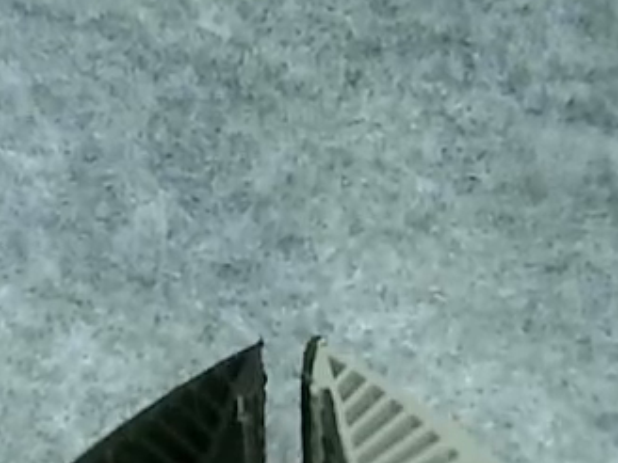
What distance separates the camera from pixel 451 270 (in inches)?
5.19

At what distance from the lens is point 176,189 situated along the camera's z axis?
133 mm

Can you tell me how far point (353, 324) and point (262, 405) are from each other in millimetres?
19

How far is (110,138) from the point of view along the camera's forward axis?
132 mm

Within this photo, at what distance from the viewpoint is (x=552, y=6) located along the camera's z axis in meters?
0.13

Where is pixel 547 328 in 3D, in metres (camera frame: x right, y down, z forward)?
(0.037, 0.015, 0.132)

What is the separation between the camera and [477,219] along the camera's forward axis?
131mm

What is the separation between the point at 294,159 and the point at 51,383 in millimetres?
54

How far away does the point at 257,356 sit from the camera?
130 millimetres

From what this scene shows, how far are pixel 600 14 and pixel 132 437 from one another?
89mm

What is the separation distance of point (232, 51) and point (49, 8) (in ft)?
0.09

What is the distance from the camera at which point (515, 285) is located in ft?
0.43

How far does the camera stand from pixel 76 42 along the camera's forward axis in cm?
13.1

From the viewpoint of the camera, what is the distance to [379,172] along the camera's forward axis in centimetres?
13.1

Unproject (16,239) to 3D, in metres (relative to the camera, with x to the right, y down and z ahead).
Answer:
(-0.047, 0.001, 0.135)

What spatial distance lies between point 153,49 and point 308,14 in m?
0.02

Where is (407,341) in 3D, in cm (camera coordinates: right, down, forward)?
(1.6, 1.7, 13.4)

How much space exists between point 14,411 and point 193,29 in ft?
0.23
